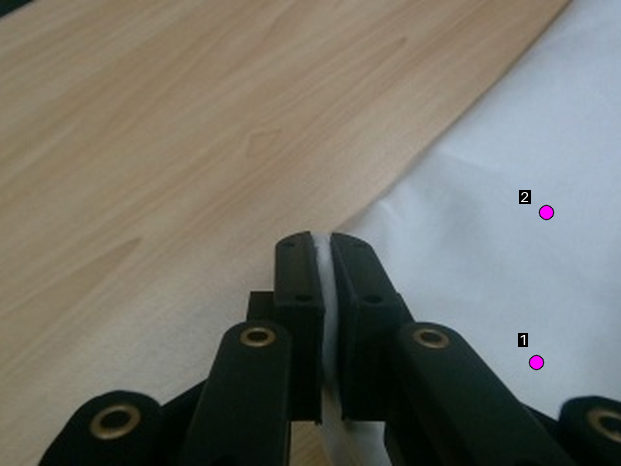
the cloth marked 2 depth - 17.8 cm
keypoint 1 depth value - 13.7 cm
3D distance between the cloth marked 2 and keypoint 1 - 6.9 cm
